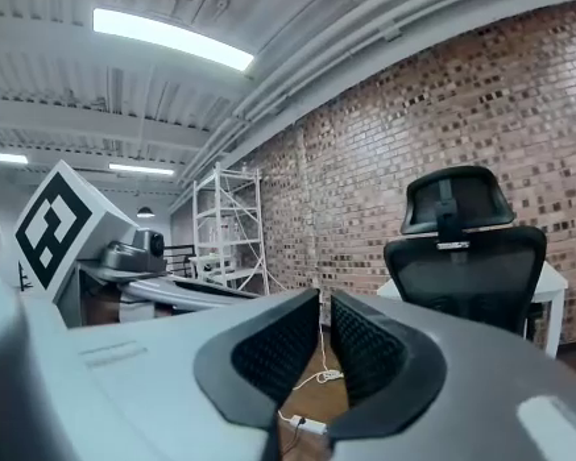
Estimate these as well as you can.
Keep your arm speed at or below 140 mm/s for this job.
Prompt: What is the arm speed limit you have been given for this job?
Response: 140 mm/s

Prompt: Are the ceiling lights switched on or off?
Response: Switched on

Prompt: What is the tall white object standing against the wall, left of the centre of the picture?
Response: A shelving rack

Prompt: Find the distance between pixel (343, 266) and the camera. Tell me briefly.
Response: Looks like 1.77m.

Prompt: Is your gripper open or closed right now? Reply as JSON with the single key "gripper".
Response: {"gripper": "open"}

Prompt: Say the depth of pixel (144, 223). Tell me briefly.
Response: Roughly 5.14m.

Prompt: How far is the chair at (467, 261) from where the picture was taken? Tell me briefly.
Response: I'd estimate 0.44m.

